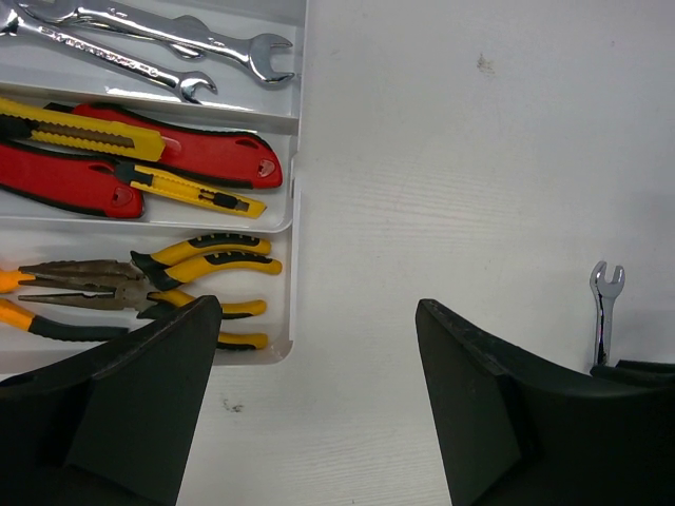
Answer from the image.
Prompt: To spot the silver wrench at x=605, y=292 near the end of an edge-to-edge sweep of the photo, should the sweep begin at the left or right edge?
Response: left

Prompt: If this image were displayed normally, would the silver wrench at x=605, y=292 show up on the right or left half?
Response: right

